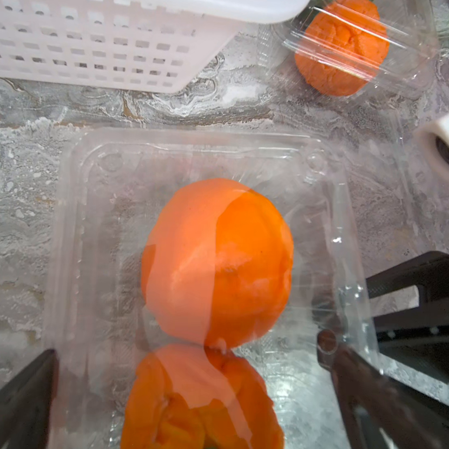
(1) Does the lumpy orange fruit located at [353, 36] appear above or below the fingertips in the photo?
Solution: above
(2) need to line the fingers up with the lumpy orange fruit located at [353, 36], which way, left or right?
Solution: right
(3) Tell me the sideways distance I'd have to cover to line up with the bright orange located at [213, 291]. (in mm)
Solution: right by 6 mm
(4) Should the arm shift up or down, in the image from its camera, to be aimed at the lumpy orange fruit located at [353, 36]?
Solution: up
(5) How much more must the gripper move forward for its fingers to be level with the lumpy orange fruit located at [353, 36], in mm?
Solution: about 169 mm
